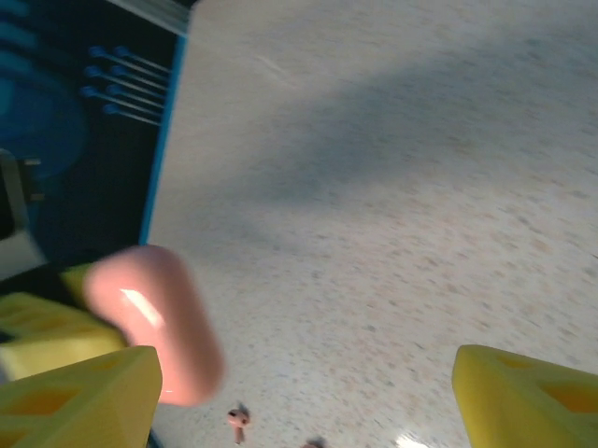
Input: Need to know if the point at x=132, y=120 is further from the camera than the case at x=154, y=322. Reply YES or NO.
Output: YES
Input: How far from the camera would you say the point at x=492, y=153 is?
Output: In this image, the depth of the point at x=492, y=153 is roughly 0.219 metres.
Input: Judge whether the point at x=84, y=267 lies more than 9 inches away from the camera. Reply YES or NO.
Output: NO
